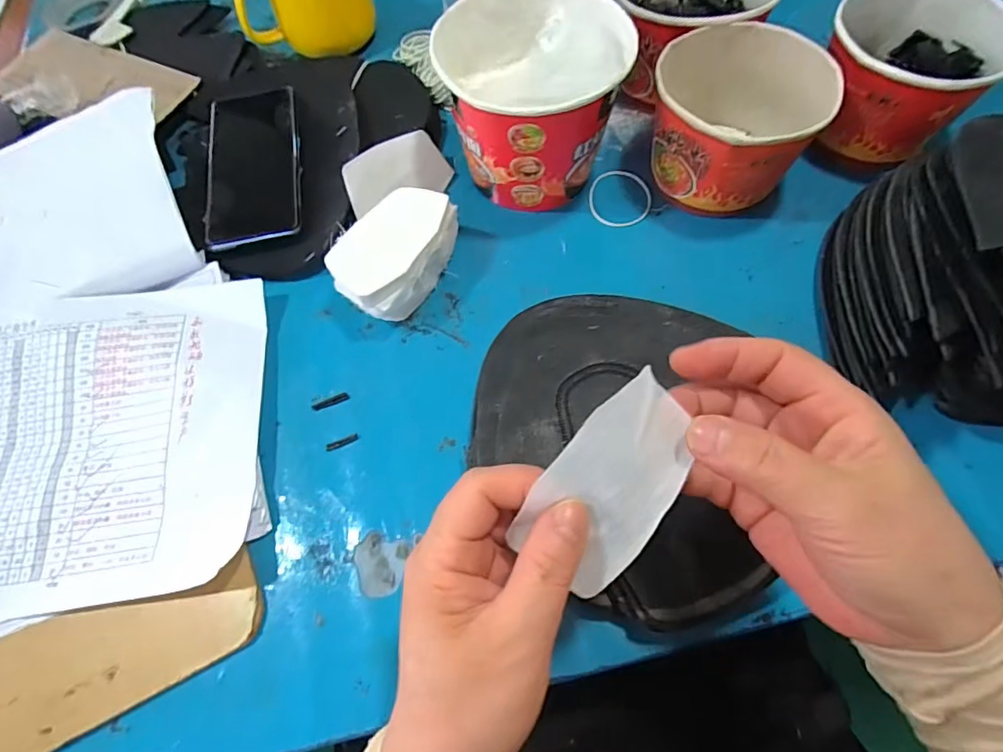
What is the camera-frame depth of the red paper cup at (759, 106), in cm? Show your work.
Edges: (655, 108), (840, 108)
Real span across the line of sight ~ 13.7 cm
Span in the image = 840 - 655 = 185 px
Focal length ~ 510 px
Distance from the camera = focal length * real span / span in the image = 510 * 13.7 / 185 = 37.8 cm
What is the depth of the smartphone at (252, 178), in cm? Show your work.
Edges: (252, 95), (252, 244)
Real span across the line of sight ~ 12.0 cm
Span in the image = 244 - 95 = 149 px
Distance from the camera = focal length * real span / span in the image = 510 * 12.0 / 149 = 41.1 cm
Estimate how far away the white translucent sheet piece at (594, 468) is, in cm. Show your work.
Edges: (654, 376), (511, 550)
Real span across the line of sight ~ 9.0 cm
Span in the image = sqrt((654 - 511)**2 + (550 - 376)**2) = 225 px
Distance from the camera = focal length * real span / span in the image = 510 * 9.0 / 225 = 20.4 cm
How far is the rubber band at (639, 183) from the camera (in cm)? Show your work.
Edges: (587, 199), (652, 199)
Real span across the line of sight ~ 5.3 cm
Span in the image = 652 - 587 = 65 px
Distance from the camera = focal length * real span / span in the image = 510 * 5.3 / 65 = 41.6 cm
